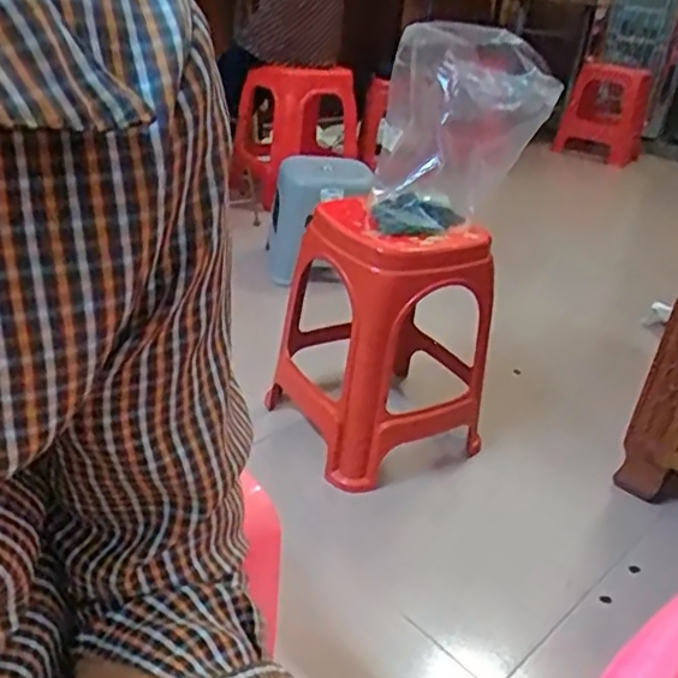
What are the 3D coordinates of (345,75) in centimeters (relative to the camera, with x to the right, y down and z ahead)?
(2.2, -89.7, 240.0)

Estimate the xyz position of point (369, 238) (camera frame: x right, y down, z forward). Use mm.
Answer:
(48, -157, 1105)

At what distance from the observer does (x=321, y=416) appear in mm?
1199

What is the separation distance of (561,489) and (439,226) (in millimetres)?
567

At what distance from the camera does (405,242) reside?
42.32 inches

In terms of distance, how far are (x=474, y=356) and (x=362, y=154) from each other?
123.7 centimetres

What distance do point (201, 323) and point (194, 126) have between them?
81 mm

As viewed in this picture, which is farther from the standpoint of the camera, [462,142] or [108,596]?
[462,142]

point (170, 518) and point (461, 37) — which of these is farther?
point (461, 37)

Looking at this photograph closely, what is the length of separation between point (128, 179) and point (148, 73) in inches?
1.30

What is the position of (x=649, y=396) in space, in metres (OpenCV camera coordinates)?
(0.504, 0.093, 1.144)

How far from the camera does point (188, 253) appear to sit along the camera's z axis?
253mm

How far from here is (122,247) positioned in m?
0.216

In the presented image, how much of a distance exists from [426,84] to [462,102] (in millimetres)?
98

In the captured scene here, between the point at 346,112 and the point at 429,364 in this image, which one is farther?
the point at 346,112

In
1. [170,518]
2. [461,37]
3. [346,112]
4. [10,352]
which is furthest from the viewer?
[346,112]

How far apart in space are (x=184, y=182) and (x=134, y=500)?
0.144 m

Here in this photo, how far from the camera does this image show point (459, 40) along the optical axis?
3.606ft

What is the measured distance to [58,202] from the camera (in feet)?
0.686

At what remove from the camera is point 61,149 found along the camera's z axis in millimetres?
206

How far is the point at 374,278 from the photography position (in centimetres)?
107.0

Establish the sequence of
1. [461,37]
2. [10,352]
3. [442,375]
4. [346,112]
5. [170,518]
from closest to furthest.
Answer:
1. [10,352]
2. [170,518]
3. [461,37]
4. [442,375]
5. [346,112]

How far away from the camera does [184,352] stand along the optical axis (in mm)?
279
